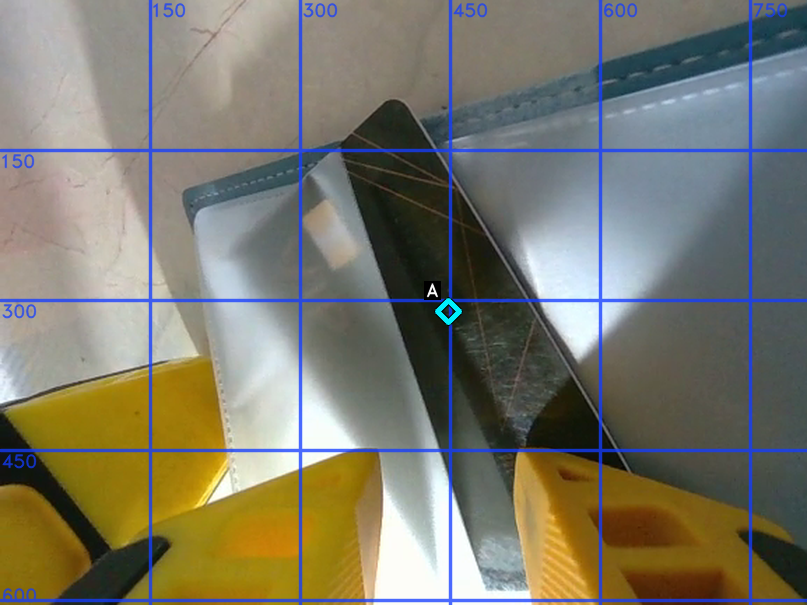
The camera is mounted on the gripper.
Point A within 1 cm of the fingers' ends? No.
